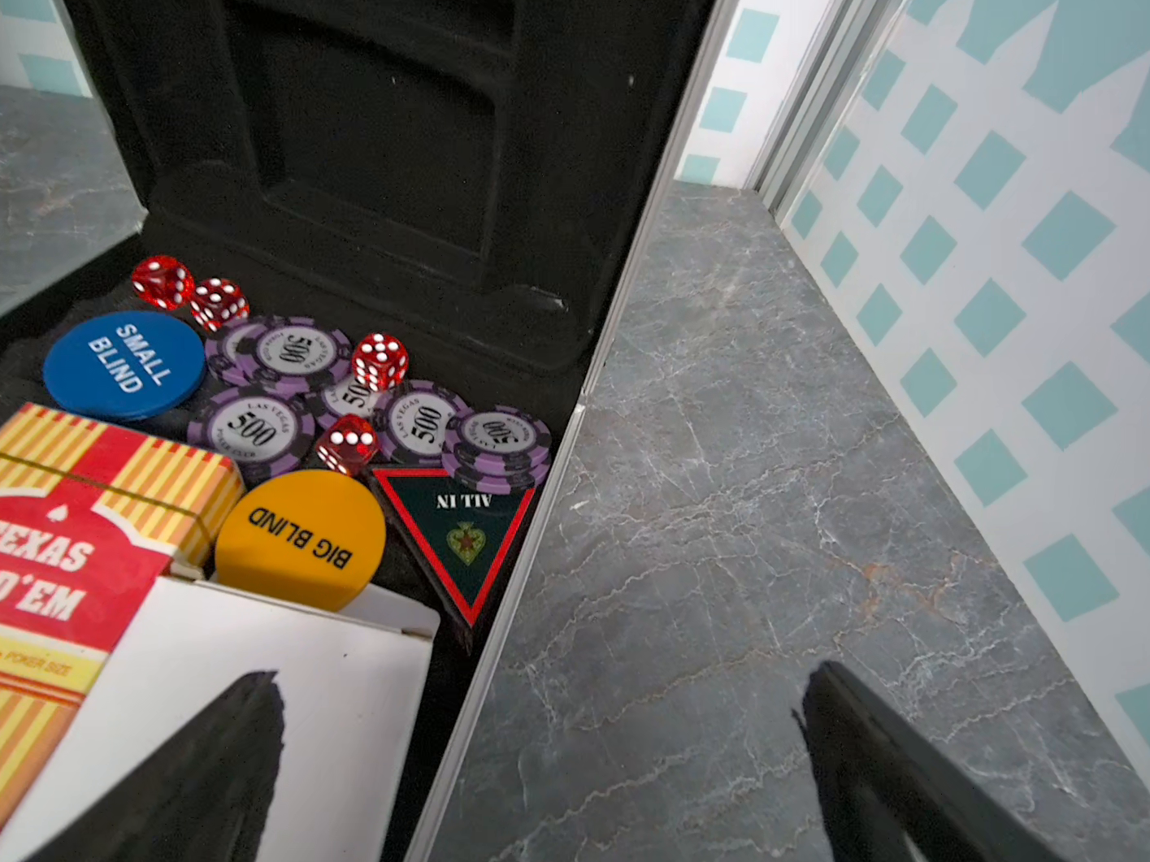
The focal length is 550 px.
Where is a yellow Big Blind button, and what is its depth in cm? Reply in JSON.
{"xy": [300, 539], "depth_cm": 17.0}
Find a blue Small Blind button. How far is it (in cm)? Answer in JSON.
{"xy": [123, 362], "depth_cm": 20.1}
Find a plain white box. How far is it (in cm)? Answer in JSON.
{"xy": [330, 721], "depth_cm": 12.9}
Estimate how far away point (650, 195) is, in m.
0.172
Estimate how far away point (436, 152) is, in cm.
20.2
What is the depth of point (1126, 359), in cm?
24.7
